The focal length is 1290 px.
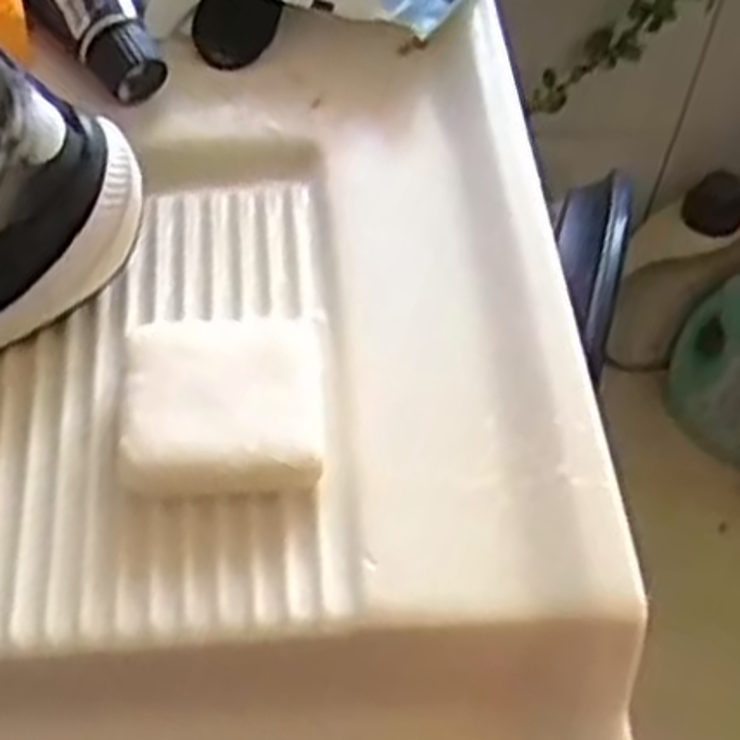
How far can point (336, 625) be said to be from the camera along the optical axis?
15.43 inches

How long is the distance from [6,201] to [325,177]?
14.5cm

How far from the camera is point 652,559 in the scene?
1.560 m

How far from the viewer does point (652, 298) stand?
1664 mm

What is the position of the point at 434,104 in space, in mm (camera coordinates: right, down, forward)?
(27, -111, 536)

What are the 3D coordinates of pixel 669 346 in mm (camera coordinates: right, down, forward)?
(394, -31, 1725)

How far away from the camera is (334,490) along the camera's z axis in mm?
415

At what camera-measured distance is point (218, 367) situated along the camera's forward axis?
0.434 m

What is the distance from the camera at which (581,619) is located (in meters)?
0.394

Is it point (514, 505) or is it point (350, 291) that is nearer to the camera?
point (514, 505)

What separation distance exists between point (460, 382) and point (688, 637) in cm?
120.3

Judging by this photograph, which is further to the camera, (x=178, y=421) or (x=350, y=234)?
(x=350, y=234)

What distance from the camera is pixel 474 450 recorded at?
0.431 metres

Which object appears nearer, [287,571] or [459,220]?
[287,571]

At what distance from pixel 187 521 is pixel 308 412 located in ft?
0.175

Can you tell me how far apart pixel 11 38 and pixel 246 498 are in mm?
237

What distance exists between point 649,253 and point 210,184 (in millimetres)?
1172

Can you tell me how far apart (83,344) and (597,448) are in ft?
0.597

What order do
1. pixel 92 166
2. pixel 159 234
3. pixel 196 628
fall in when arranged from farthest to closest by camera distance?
pixel 159 234 > pixel 92 166 > pixel 196 628

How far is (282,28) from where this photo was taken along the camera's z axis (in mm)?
540

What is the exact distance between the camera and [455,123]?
53.1 centimetres

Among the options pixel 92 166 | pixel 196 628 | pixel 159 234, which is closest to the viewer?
pixel 196 628

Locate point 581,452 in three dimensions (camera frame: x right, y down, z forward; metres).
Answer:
(0.068, 0.026, 0.422)
